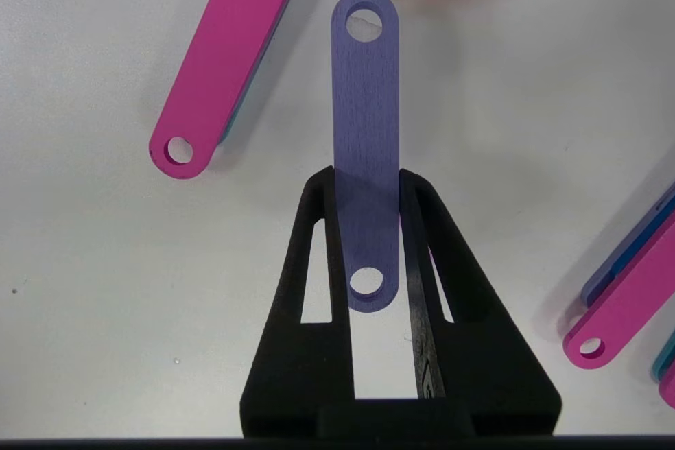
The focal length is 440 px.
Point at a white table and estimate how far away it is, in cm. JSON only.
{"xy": [37, 285], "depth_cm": 17.6}
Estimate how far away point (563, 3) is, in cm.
14.5
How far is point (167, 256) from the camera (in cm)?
17.2
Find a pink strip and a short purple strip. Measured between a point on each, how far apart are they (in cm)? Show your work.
Pink strip: at (221, 66), depth ~ 13.9 cm
Short purple strip: at (365, 114), depth ~ 12.0 cm
Gap in the image plane ~ 4.8 cm
Depth gap = 13.9 - 12.0 = 1.9 cm
Total distance = sqrt(gap in the image plane**2 + depth gap**2) = sqrt(4.8**2 + 1.9**2) = 5.2 cm
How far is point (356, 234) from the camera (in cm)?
12.8
